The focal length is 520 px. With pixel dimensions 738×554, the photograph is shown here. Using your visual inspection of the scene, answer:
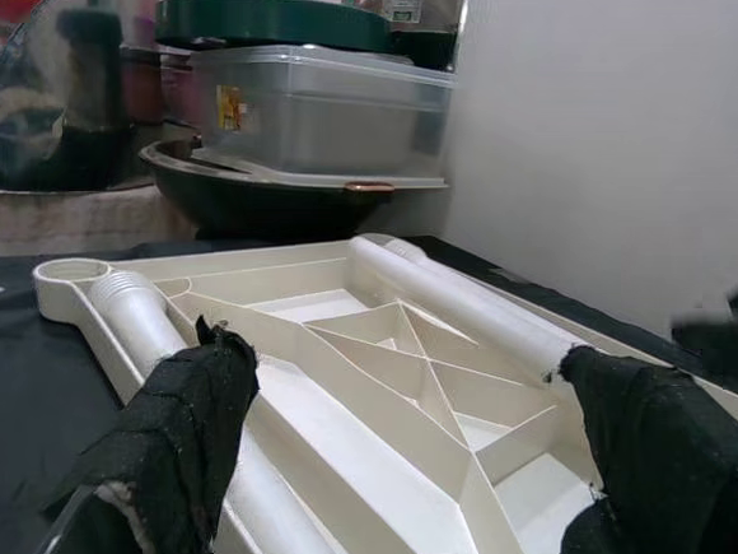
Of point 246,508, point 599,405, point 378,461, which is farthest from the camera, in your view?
point 378,461

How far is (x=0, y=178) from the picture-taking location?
0.742m

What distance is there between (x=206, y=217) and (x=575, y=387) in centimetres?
62.8

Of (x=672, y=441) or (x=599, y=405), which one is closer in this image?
(x=672, y=441)

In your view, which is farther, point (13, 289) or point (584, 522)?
point (13, 289)

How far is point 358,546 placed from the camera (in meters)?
0.218

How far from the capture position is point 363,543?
217 mm

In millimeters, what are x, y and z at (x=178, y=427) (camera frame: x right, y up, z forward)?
(-26, -21, 72)

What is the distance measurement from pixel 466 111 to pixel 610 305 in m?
0.321

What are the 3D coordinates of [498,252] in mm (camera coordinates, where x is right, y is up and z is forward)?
(175, 32, 693)

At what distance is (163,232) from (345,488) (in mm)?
759

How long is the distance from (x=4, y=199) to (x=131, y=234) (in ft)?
0.574

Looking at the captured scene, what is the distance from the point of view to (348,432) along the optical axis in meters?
0.311

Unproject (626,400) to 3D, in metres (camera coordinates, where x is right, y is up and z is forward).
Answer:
(0.042, -0.020, 0.083)

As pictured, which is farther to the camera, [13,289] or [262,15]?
[262,15]

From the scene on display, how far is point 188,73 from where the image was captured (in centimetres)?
85.7

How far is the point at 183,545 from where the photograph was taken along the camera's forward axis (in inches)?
2.85

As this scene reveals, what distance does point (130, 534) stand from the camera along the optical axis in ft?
0.200

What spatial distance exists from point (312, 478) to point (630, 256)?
17.88 inches

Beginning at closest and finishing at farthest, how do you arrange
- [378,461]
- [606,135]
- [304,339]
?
[378,461]
[304,339]
[606,135]

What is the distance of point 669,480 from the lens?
0.070 metres

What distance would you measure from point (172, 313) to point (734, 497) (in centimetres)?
35.7

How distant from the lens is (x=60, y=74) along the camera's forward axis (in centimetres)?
76.6
